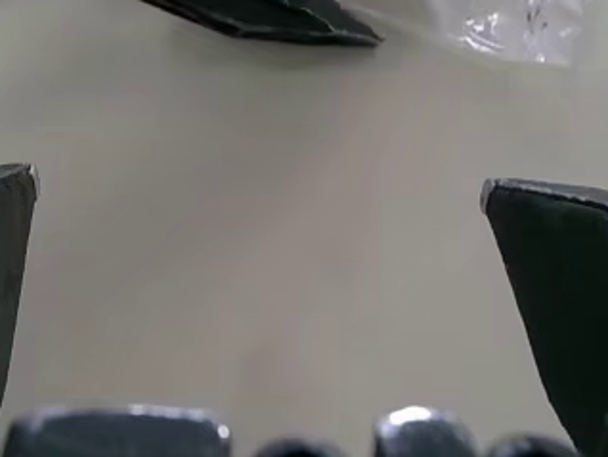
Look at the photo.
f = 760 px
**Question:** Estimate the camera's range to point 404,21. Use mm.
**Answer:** 208 millimeters

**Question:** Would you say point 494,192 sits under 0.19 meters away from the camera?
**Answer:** yes

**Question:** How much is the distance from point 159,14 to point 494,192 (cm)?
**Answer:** 13.6 centimeters

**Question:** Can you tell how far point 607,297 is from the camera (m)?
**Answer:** 0.080 meters

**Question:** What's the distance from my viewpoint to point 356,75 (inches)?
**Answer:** 7.9 inches

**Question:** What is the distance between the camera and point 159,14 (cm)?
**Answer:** 20.9 centimeters

